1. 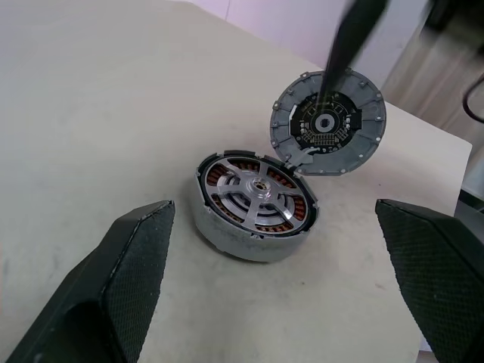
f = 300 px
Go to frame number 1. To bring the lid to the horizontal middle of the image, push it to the left.
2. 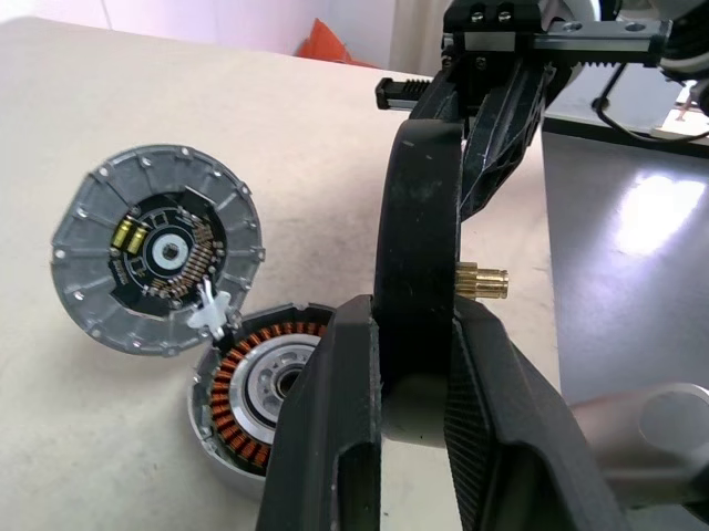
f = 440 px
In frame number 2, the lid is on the left.
